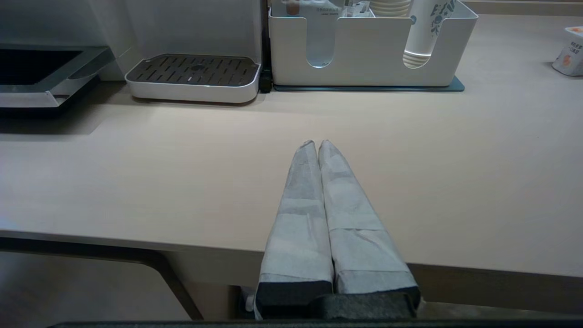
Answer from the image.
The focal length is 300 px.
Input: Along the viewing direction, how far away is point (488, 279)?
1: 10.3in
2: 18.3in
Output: 1
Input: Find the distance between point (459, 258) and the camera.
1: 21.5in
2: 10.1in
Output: 2
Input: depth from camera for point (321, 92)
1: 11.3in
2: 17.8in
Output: 2
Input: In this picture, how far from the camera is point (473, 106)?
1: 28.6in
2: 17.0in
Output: 2
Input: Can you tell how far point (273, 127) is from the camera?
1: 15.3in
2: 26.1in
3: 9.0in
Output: 1
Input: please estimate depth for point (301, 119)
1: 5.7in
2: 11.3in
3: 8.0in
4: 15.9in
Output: 4
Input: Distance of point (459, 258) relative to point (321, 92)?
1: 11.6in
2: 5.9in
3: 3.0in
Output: 1
